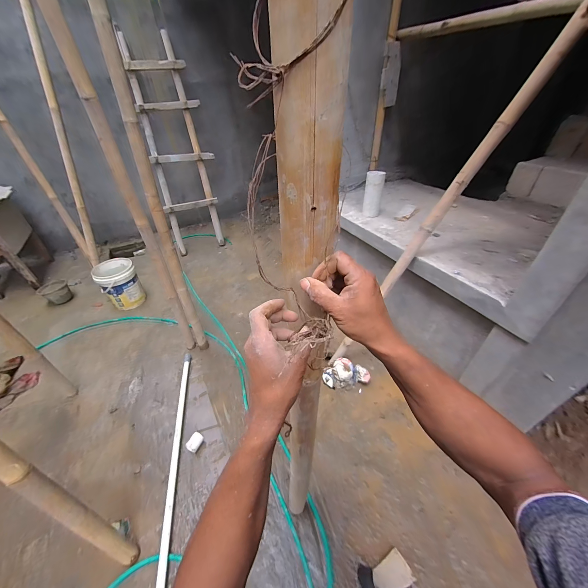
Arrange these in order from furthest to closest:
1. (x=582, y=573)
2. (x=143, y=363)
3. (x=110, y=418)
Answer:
1. (x=143, y=363)
2. (x=110, y=418)
3. (x=582, y=573)

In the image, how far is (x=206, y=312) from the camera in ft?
7.620

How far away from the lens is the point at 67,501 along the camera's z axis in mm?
866

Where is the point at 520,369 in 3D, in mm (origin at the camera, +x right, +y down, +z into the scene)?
(935, 310, 1058)

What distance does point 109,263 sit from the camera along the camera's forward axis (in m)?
2.340

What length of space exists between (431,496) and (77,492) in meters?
1.700

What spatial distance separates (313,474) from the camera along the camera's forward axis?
1288 mm

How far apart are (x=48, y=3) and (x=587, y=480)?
2965 millimetres

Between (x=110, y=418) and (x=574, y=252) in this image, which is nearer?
(x=574, y=252)

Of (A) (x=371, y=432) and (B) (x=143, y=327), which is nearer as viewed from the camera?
(A) (x=371, y=432)

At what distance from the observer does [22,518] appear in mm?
1170

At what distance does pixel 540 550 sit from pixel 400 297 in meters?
1.367

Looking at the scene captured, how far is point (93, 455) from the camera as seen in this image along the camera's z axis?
140.5 cm

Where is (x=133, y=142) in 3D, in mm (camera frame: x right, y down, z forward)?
(-720, -680, 1150)

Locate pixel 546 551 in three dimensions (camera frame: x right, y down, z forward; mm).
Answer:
(216, 220, 219)

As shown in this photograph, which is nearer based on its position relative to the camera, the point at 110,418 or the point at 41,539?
the point at 41,539

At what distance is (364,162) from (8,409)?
299.9cm

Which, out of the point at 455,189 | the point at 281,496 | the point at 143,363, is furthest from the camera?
the point at 143,363

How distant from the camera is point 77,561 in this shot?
3.671ft

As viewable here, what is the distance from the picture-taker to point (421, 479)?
4.048 ft

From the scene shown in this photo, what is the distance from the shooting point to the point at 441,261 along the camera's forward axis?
1287 mm

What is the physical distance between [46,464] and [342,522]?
5.091ft

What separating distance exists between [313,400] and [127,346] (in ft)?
6.576
